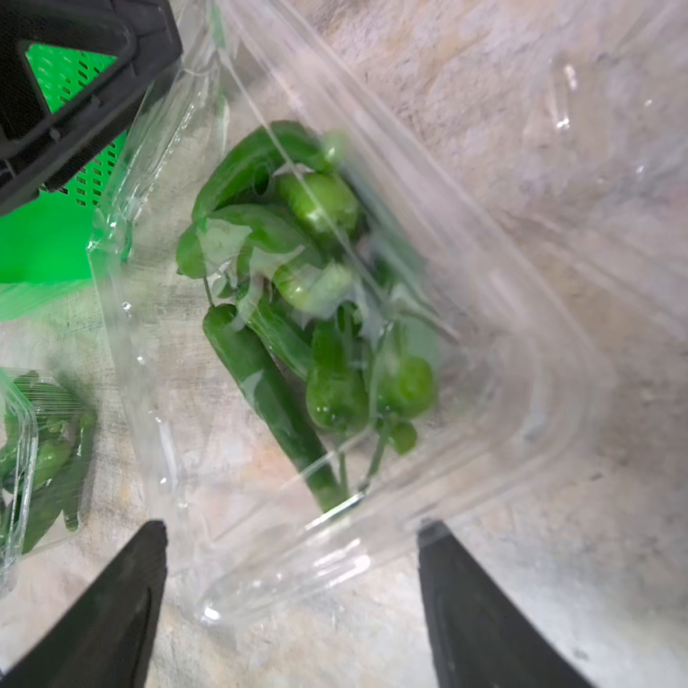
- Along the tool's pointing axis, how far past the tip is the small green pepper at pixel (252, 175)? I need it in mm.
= 99
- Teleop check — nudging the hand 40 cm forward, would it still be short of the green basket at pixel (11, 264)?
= no
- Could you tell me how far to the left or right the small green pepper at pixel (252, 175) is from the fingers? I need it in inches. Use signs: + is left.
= 0.6
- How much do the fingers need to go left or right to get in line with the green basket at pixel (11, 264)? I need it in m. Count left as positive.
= 0.188
